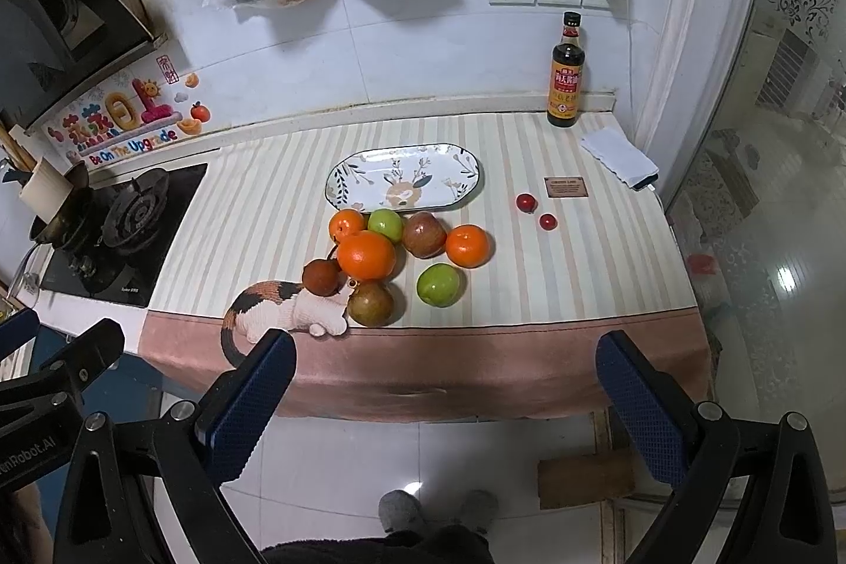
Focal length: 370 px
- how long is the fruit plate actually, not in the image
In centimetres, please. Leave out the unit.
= 27.7
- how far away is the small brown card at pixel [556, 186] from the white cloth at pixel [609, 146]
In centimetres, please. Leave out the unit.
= 15.5
